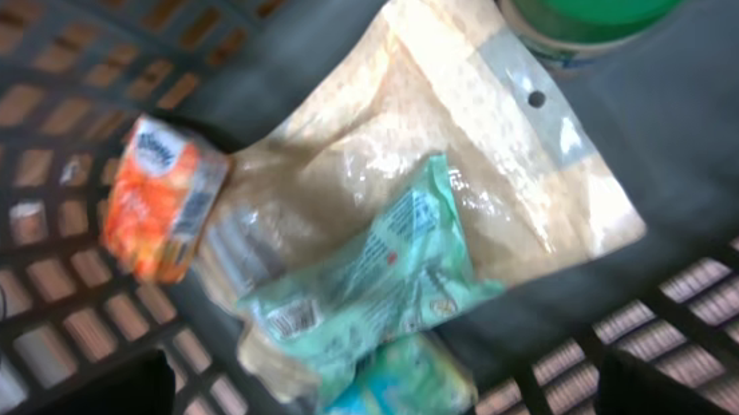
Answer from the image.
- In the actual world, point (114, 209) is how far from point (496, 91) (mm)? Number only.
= 201
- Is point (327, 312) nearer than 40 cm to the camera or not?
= yep
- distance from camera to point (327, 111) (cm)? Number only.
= 23.4
